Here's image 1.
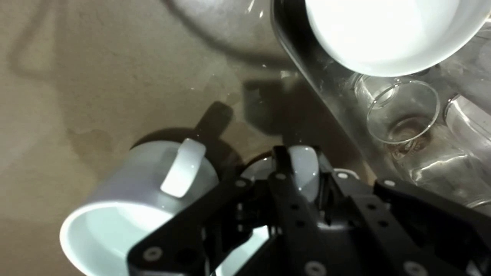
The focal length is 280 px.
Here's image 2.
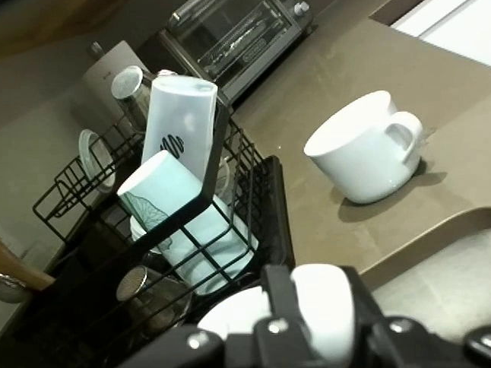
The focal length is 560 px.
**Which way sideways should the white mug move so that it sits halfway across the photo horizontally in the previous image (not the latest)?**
right

